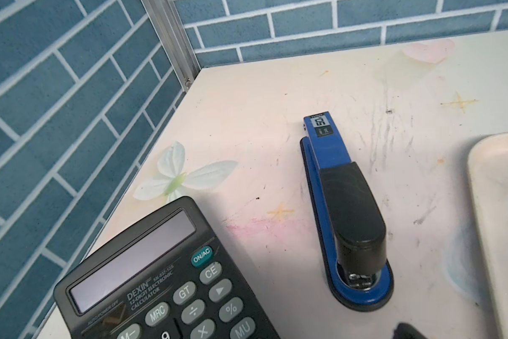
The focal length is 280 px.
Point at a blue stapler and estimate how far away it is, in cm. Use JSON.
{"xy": [351, 229], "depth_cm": 15.5}
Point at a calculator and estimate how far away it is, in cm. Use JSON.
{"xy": [158, 303], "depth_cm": 19.8}
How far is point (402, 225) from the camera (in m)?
0.210
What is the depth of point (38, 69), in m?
0.291
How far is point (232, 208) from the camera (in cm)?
26.4
